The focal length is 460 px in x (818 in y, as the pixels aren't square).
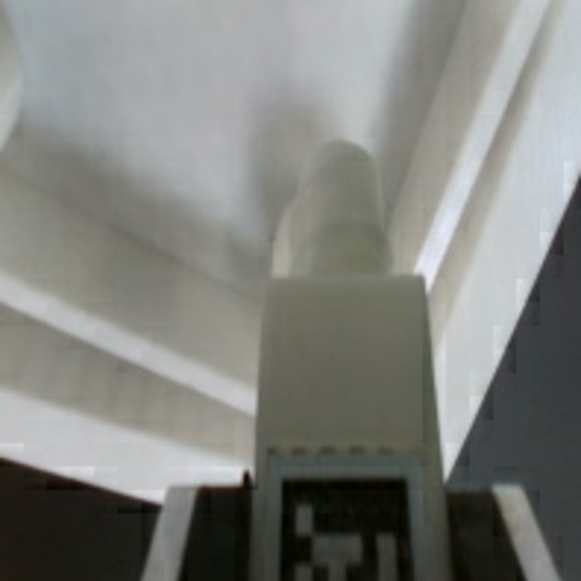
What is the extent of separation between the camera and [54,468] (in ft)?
0.54

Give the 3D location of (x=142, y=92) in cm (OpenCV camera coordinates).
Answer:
(-4.5, -3.4, 14.2)

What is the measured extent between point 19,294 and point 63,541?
0.11 m

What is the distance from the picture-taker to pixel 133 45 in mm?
136

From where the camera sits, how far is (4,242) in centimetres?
14.1

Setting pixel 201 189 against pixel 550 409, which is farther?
pixel 550 409

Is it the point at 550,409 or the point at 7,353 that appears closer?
the point at 7,353

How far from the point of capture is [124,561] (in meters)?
0.23

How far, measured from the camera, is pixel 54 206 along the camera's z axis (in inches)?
6.03

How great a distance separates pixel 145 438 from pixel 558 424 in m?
0.17

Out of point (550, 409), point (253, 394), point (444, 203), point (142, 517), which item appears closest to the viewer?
point (444, 203)

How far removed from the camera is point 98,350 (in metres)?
0.17

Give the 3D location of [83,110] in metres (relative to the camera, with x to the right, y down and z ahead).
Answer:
(-0.063, -0.031, 0.144)

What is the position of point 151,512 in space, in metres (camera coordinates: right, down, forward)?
(-0.064, 0.057, 0.218)

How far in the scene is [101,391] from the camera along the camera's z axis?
0.530 ft

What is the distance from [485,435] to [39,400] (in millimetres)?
172

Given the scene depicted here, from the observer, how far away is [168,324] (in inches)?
5.91

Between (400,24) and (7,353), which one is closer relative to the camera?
(400,24)

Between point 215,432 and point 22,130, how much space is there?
8.2cm

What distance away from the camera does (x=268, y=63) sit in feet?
0.45

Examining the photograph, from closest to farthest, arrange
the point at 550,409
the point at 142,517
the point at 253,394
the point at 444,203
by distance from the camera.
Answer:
1. the point at 444,203
2. the point at 253,394
3. the point at 550,409
4. the point at 142,517

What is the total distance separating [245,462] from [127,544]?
0.306 ft
